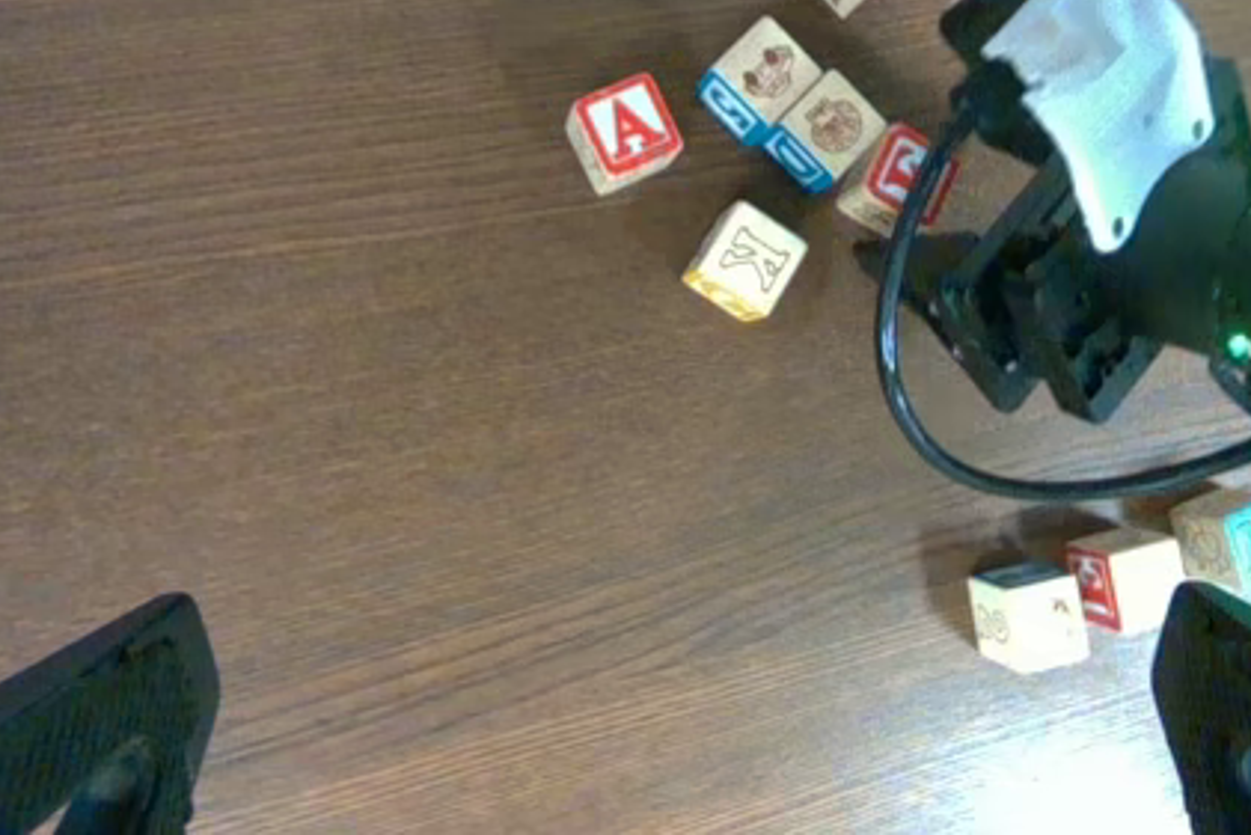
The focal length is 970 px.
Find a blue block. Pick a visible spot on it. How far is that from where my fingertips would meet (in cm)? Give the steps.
Where the fingertips would meet: pixel (682, 642), depth ≈ 9.5 cm
Blue block: pixel (738, 117), depth ≈ 36.4 cm
Forward = object depth − fingertip depth = 36.4 − 9.5 = 26.9 cm
Right of the fingertips ≈ 1.8 cm
Down from the fingertips ≈ -10.3 cm
Distance = √(forward² + right² + down²) = √(26.9² + 1.8² + (-10.3)²) = 28.9 cm
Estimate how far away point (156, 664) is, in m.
0.084
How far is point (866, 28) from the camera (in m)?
0.398
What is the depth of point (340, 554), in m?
0.331
